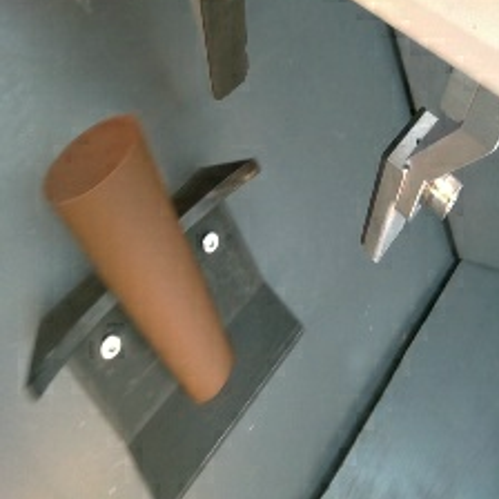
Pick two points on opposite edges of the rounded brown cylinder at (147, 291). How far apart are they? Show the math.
True span ≈ 14.2 cm
Opposite edges: (82, 135), (192, 398)
Span in pixels = √((192 − 82)² + (398 − 135)²) = 285 px
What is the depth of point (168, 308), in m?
0.153
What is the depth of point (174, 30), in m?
0.226
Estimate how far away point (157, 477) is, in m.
0.203
